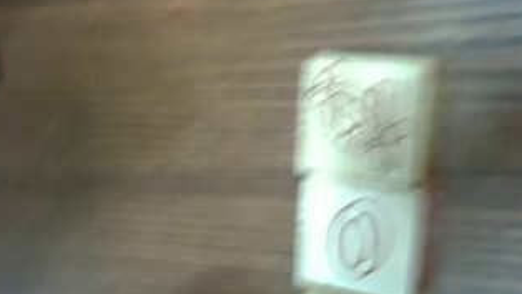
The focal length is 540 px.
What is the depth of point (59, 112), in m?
0.207
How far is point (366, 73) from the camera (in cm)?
12.9
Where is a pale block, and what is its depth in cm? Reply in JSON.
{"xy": [361, 225], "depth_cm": 13.4}
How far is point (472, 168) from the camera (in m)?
0.151
